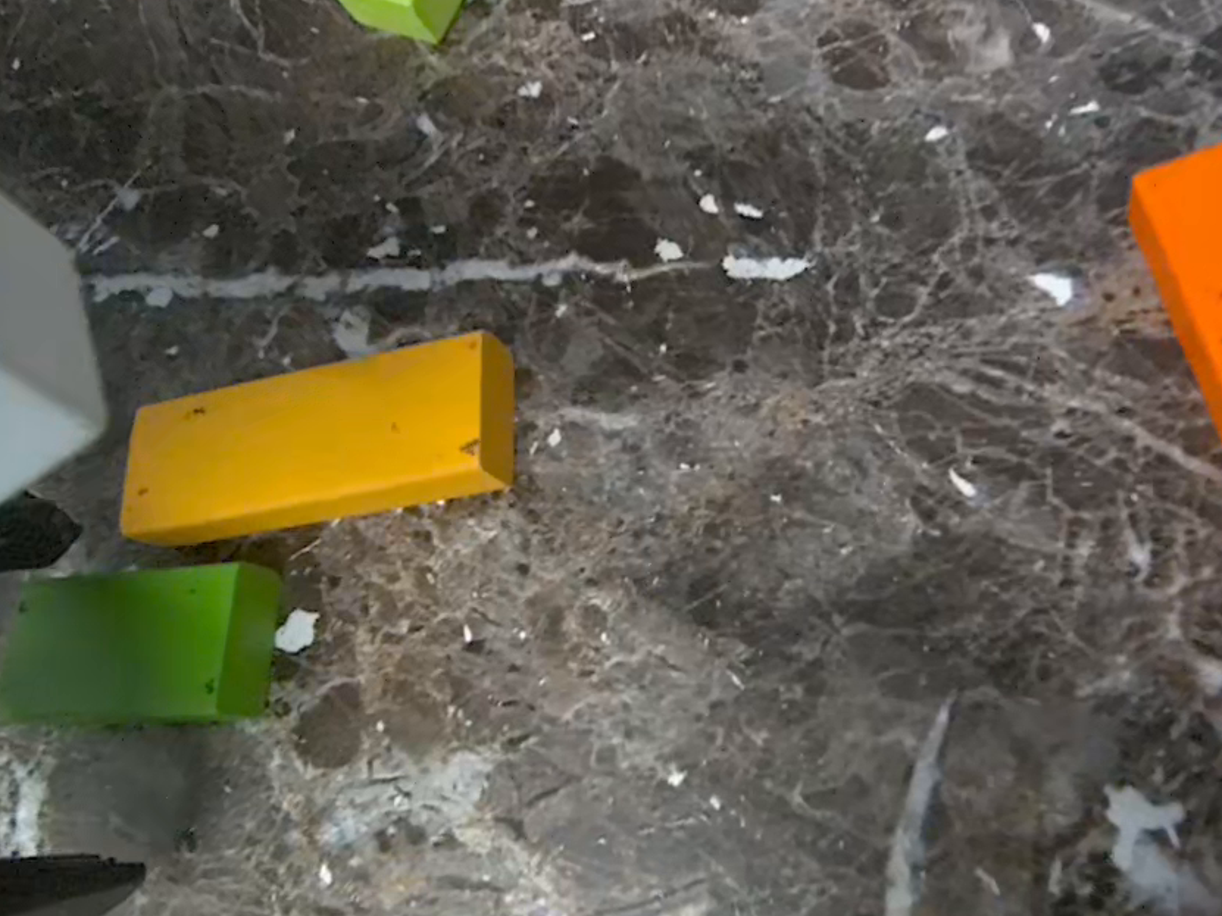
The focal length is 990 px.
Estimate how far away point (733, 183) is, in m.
0.218
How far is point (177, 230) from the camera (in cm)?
26.6
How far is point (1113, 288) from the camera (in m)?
0.185
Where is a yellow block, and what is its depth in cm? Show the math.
Pixel: (386, 433)
Endpoints: (303, 371), (329, 517)
Span in pixels = √((329 − 303)² + (517 − 371)²) = 148 px
Real span ≈ 3.2 cm
Depth = focal length × real span ÷ span in pixels = 990 × 3.2 ÷ 148 = 21.4 cm
